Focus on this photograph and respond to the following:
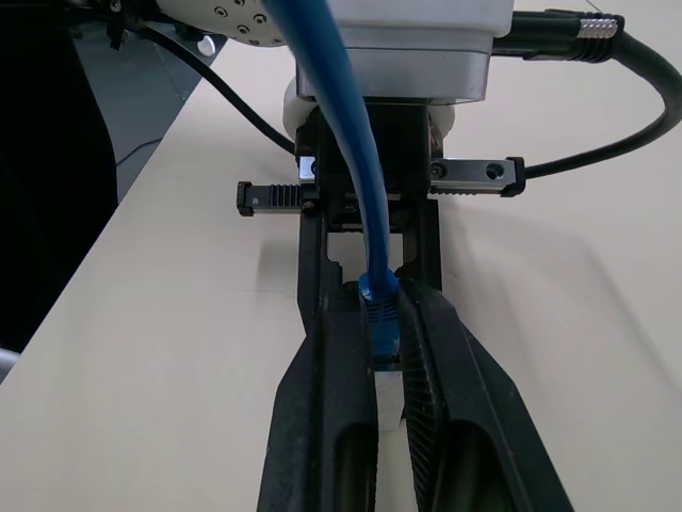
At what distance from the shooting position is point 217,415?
5.74 inches

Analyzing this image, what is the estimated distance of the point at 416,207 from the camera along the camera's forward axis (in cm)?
13.1

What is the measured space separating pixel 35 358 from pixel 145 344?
0.042 meters

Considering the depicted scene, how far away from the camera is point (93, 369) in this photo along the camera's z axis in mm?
158

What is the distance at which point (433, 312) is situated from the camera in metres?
0.076

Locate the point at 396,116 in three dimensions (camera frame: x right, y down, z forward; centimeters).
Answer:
(1.7, -4.0, 12.1)

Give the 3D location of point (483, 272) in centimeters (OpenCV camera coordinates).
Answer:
(6.5, 0.7, 18.6)

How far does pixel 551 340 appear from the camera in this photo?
16.5 cm

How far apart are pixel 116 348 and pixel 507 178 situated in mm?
157

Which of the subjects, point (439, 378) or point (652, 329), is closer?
point (439, 378)

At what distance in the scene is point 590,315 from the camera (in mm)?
172

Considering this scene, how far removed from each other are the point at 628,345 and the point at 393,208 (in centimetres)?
11.2

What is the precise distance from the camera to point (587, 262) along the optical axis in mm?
189

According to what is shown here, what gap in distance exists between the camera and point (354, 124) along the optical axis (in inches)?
2.28

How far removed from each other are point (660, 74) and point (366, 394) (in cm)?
11.2

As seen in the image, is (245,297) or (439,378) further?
(245,297)

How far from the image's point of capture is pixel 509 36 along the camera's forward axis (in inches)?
3.71

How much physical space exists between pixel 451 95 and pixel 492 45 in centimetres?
1.7

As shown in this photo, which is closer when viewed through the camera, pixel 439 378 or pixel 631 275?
pixel 439 378

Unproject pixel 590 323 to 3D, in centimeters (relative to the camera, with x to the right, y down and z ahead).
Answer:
(10.3, 2.7, 17.0)

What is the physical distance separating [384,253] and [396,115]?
0.183 ft
